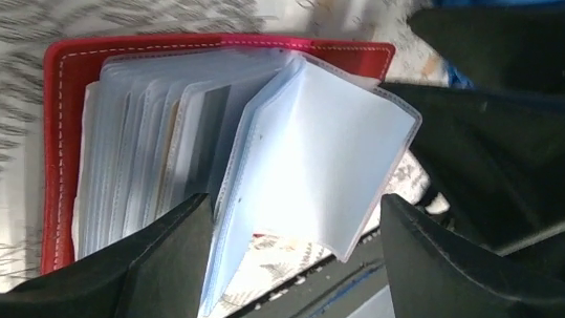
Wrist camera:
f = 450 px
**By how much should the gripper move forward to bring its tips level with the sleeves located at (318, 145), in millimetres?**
35 millimetres.

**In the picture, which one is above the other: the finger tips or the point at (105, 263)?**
The finger tips.

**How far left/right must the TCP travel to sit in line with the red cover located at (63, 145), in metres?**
0.069 metres left.

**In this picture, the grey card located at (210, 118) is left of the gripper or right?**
Left.

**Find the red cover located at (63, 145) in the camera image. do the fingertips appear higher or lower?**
Lower.

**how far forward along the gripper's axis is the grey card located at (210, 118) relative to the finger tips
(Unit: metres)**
0.009 metres.

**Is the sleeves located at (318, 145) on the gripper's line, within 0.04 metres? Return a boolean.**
True

